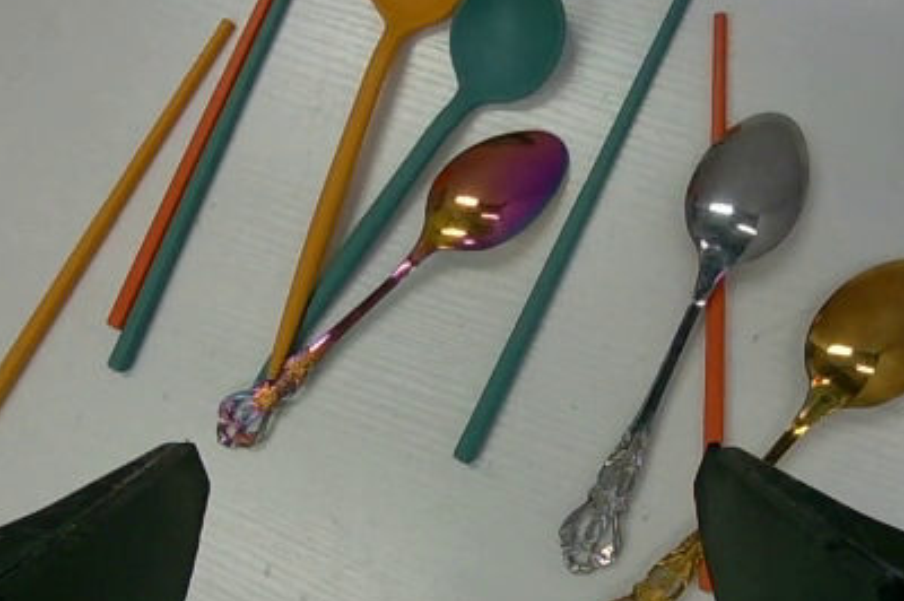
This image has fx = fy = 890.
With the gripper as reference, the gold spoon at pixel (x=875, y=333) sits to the right.
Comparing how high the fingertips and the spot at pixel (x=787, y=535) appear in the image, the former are higher.
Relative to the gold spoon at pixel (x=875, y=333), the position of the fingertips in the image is lower.
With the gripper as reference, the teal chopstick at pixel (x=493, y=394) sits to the right.
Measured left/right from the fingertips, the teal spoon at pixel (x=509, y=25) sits 2.0 cm right.
